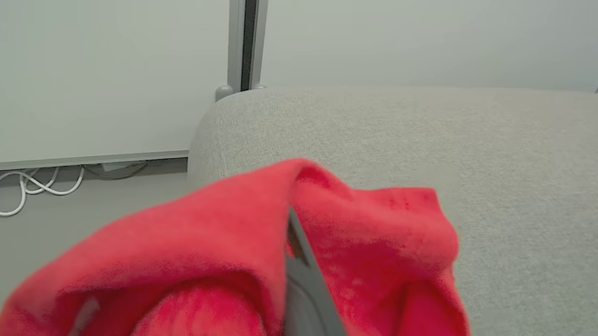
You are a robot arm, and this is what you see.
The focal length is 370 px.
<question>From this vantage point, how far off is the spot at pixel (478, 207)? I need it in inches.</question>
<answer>Close to 13.2in.</answer>
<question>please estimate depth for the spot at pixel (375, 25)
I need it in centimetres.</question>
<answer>Maybe 82.9cm.</answer>
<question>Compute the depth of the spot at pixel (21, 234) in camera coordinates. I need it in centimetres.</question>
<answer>Estimated at 67.2cm.</answer>
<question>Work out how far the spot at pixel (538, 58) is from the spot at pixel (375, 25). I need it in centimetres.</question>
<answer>Looks like 51.2cm.</answer>
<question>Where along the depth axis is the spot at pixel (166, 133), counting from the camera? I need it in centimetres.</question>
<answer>It's about 81.8cm away.</answer>
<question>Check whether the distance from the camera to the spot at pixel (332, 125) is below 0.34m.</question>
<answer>no</answer>
